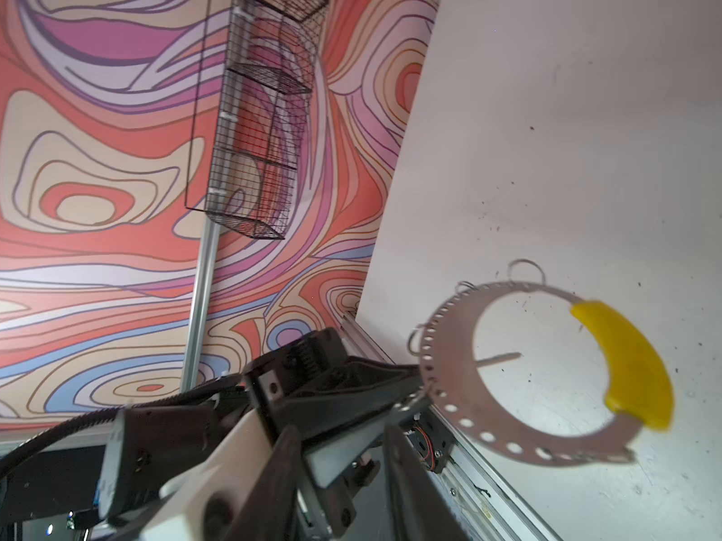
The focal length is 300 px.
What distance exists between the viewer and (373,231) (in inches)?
31.18

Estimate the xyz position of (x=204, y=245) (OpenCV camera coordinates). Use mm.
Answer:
(-317, -48, 584)

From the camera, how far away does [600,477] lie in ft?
1.131

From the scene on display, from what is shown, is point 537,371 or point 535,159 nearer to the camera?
point 537,371

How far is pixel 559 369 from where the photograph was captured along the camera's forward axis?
15.27 inches

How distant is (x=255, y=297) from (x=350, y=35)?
56.9 centimetres

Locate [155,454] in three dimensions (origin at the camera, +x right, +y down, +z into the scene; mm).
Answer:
(-126, 105, 175)

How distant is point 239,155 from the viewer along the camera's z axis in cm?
56.6

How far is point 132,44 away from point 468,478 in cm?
82.7

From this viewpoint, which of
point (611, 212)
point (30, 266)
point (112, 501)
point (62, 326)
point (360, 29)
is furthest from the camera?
point (360, 29)

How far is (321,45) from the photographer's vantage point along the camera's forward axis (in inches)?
23.89

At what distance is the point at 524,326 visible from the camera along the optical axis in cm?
42.7

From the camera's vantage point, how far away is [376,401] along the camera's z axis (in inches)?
5.79

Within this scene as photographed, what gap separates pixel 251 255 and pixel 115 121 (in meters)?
0.321

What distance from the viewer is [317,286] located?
76.1 centimetres

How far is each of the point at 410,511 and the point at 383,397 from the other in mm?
82

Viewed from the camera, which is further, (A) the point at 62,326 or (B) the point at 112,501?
(A) the point at 62,326
